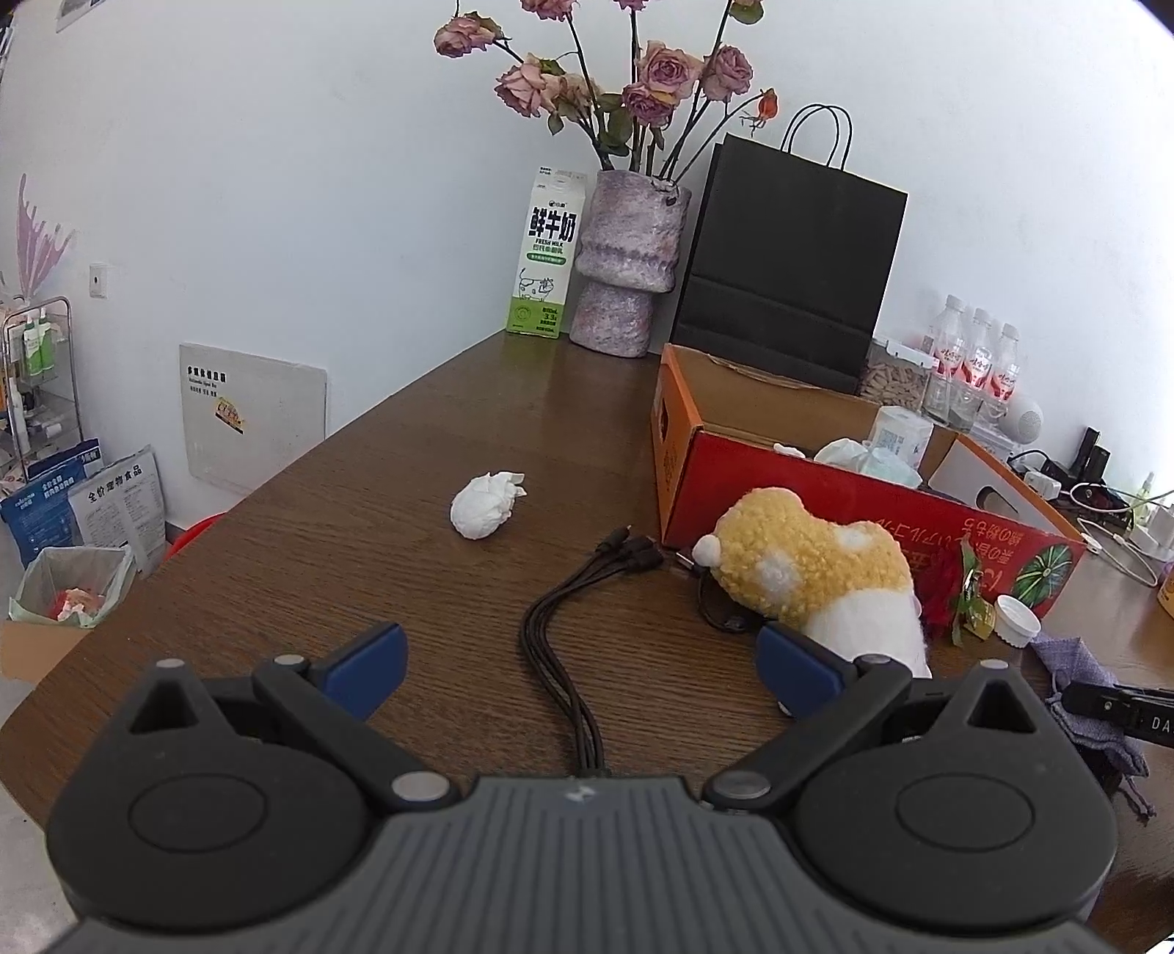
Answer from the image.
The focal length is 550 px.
From the camera's view, to reach the white tissue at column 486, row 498, which way must the orange-edged cardboard box at column 719, row 415 travel horizontally?

Left.

To be at the orange-edged cardboard box at column 719, row 415, must the white tissue go farther from the camera or closer to it?

Farther.

Okay, so there's the white tissue. Is the milk carton at column 560, row 194 closer to the camera than that, or farther?

Farther.

If someone slid the milk carton at column 560, row 194 over to the white tissue, would it travel up or down in the frame?

Down.

